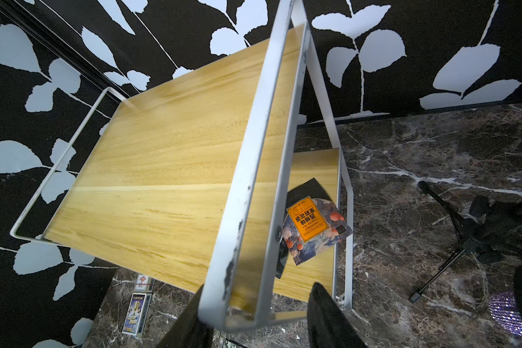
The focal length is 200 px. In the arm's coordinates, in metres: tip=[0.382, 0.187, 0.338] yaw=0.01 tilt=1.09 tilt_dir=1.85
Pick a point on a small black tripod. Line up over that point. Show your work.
Small black tripod: pixel (473, 230)
Spot straight below the gripper: (260, 290)
Gap right in the picture ≈ 0.183 m
Gap up in the picture ≈ 0.076 m
Picture right, in the arm's axes = (cos(yaw), sin(yaw)) = (cos(0.01), sin(0.01)) = (1.000, 0.010)
Picture up, in the arm's axes = (-sin(yaw), cos(yaw)) = (-0.010, 1.000)
Move = gap right × picture right + gap up × picture up = 0.183 × (1.000, 0.010) + 0.076 × (-0.010, 1.000) = (0.182, 0.078) m
Target = tip + move = (0.382, 0.187) + (0.182, 0.078) = (0.564, 0.265) m
Distance to move = √(0.182² + 0.078²) = 0.198 m
Lined up already (within 0.02 m)? 0.198 ≥ 0.02, so no
